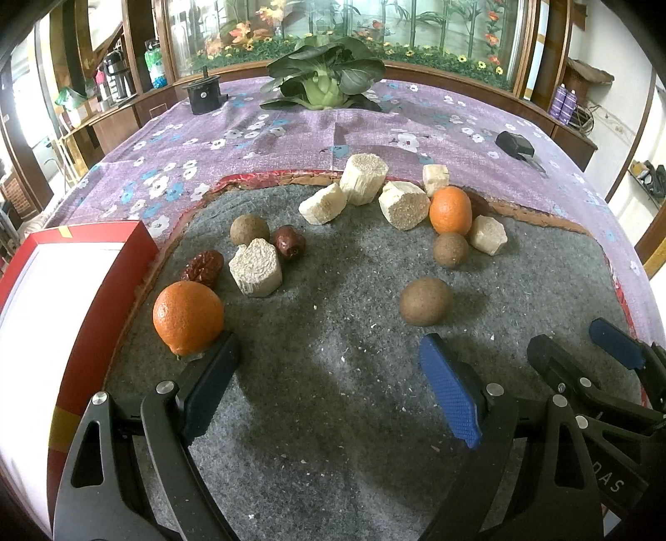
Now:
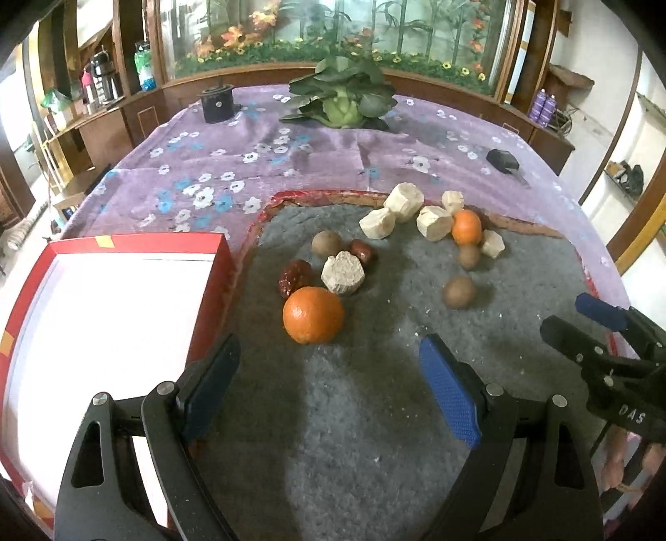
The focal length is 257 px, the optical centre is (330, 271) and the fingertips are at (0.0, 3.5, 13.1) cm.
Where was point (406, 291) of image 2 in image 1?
[347, 297]
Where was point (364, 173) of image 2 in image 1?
[326, 151]
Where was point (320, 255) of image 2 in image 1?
[235, 244]
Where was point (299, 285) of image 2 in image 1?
[194, 280]
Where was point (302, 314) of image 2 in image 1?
[167, 313]
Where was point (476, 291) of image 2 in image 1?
[456, 300]
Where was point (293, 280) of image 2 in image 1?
[193, 273]
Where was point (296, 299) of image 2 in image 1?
[168, 294]
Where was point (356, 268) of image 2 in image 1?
[268, 260]
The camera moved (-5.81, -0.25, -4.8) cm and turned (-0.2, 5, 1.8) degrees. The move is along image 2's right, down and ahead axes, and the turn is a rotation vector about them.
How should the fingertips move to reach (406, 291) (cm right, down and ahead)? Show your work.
In image 1: (347, 297)
Lens distortion: small
Without the rotation = (347, 297) rotated by (0.2, -5, -1.8) degrees = (325, 296)
Disparity in x = 325 − 406 = -81 px
Pixels from centre = 325 − 330 = -5 px
Depth = (focal length × move right − pixels from centre × move ahead) ÷ disparity = (257 × (-5.81) − (-5) × (-4.8)) ÷ (-81) = (-1493.17 − 24) ÷ (-81) = -1517.17 ÷ (-81) = 18.7 cm
Right of the camera ≈ 5.7 cm
Down from the camera ≈ 1.5 cm
From the fingertips = (right, down, depth) − fingertips = (5.7, 1.5, 18.7) − (0.0, 3.5, 13.1) = (5.7, -2.0, 5.6) cm
Between the fingers? no
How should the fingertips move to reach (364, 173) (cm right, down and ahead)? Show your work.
In image 1: (326, 151)
Lens distortion: small
Without the rotation = (326, 151) rotated by (0.2, -5, -1.8) degrees = (300, 150)
Disparity in x = 300 − 364 = -64 px
Pixels from centre = 300 − 330 = -30 px
Depth = (focal length × move right − pixels from centre × move ahead) ÷ disparity = (257 × (-5.81) − (-30) × (-4.8)) ÷ (-64) = (-1493.17 − 144) ÷ (-64) = -1637.17 ÷ (-64) = 25.6 cm
Right of the camera ≈ 3.6 cm
Down from the camera ≈ -10.3 cm
From the fingertips = (right, down, depth) − fingertips = (3.6, -10.3, 25.6) − (0.0, 3.5, 13.1) = (3.6, -13.8, 12.5) cm
Between the fingers? no
